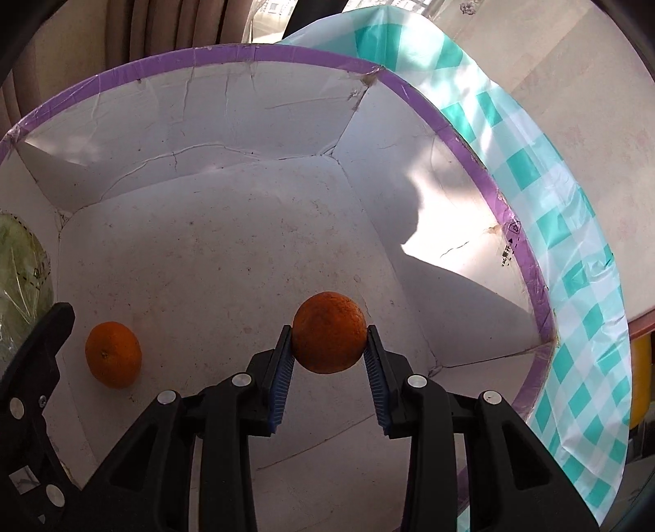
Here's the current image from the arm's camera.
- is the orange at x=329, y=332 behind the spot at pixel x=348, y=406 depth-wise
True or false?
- false
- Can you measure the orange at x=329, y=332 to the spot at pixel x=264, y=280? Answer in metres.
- It comes to 0.093 m.
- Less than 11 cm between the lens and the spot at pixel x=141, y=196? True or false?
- false
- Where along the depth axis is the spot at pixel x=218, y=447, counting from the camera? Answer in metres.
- Roughly 0.048 m.
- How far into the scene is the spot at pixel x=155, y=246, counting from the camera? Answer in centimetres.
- Depth: 15.8 cm.
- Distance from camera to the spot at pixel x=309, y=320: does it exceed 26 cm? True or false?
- false
